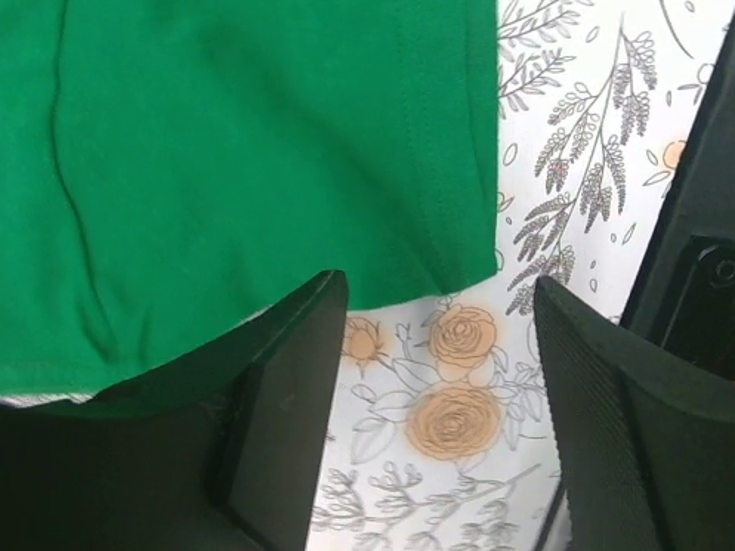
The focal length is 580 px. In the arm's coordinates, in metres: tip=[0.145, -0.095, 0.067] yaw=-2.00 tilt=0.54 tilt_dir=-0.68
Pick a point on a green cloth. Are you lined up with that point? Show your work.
Green cloth: pixel (237, 48)
Spot straight below the gripper: (414, 214)
Gap right in the picture ≈ -0.053 m
Gap up in the picture ≈ 0.055 m
Picture right, in the arm's axes = (cos(yaw), sin(yaw)) = (cos(-2.00), sin(-2.00)) = (-0.416, -0.909)
Picture up, in the arm's axes = (-sin(yaw), cos(yaw)) = (0.909, -0.416)
Move = gap right × picture right + gap up × picture up = -0.053 × (-0.416, -0.909) + 0.055 × (0.909, -0.416) = (0.072, 0.025) m
New position = tip + move = (0.145, -0.095) + (0.072, 0.025) = (0.217, -0.070) m
Distance to move = √(0.072² + 0.025²) = 0.076 m
Lined up (within 0.02 m)? 0.076 ≥ 0.02, so no
